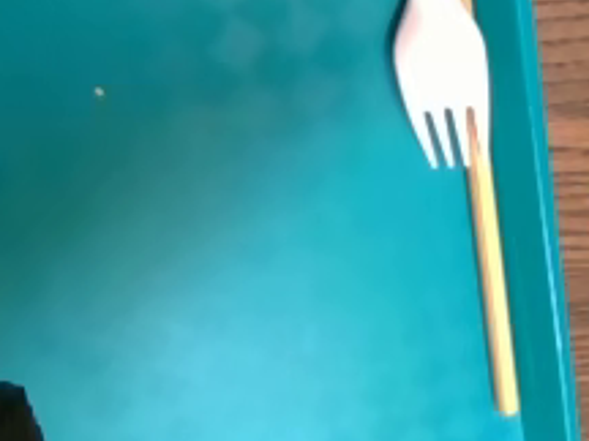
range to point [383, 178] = 267 mm
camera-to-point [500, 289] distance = 285 mm
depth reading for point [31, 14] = 234 mm
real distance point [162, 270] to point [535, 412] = 137 mm
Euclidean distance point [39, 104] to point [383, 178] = 96 mm
